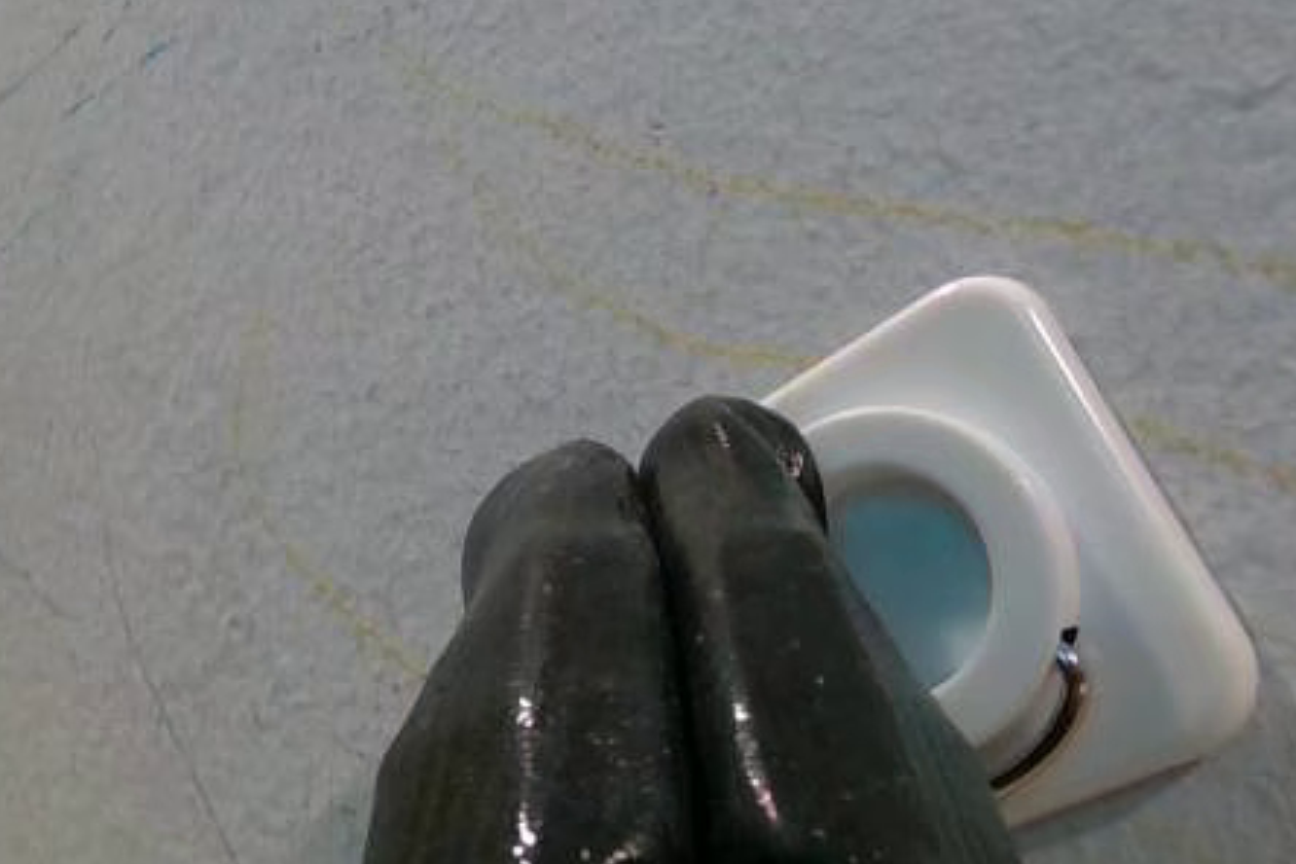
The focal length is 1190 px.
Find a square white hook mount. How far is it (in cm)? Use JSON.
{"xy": [1113, 518], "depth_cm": 8.8}
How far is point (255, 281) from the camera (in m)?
0.16
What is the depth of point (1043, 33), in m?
0.10
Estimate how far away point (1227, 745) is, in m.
0.09
